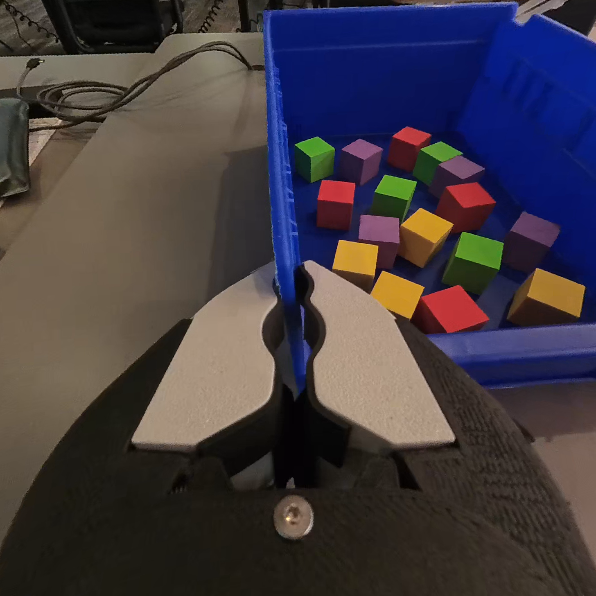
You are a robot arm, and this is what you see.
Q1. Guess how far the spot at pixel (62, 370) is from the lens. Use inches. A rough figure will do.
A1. 7 in

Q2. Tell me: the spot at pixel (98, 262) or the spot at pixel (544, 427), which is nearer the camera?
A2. the spot at pixel (544, 427)

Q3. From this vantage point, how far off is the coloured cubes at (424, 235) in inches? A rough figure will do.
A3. 8 in

